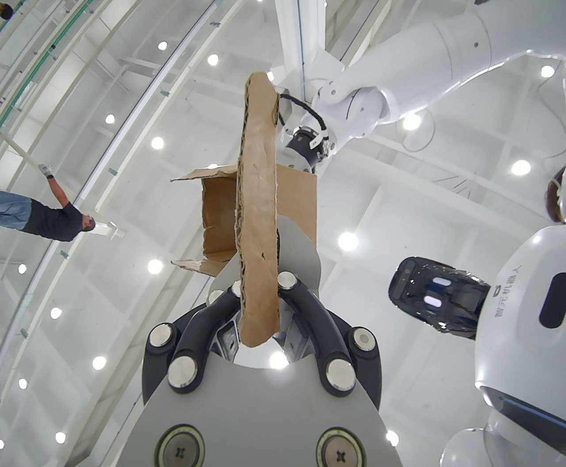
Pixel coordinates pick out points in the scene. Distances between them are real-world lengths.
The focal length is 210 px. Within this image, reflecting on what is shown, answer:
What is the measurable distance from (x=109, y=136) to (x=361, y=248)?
5316mm

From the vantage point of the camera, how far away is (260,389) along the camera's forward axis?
0.203ft

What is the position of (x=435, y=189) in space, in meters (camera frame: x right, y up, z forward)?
(2.697, 0.606, 3.254)

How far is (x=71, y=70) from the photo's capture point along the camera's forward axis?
3.96 meters

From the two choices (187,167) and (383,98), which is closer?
(383,98)

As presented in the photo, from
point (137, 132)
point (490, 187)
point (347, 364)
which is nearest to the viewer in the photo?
point (347, 364)

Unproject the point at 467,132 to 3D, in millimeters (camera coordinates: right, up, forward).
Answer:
(3305, 1572, 3216)

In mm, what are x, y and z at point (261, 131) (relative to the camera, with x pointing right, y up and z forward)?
(-3, 38, 84)

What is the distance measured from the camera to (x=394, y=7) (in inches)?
130.57

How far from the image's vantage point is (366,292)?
3.38m

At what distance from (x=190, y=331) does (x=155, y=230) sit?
184.17 inches

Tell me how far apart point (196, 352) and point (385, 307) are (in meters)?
3.94

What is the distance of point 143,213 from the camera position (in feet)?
14.05

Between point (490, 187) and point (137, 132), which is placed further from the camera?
point (137, 132)

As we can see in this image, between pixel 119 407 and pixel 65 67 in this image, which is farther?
pixel 119 407

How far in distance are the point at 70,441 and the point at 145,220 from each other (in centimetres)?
531.2

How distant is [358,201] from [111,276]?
5.00m

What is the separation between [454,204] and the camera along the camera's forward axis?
10.399ft

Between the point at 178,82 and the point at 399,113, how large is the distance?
4.46 meters

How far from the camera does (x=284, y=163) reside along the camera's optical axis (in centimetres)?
32.9

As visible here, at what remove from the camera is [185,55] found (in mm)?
3798

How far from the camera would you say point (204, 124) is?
4.24 m

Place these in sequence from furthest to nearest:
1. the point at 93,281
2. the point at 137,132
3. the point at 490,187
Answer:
the point at 93,281 → the point at 137,132 → the point at 490,187
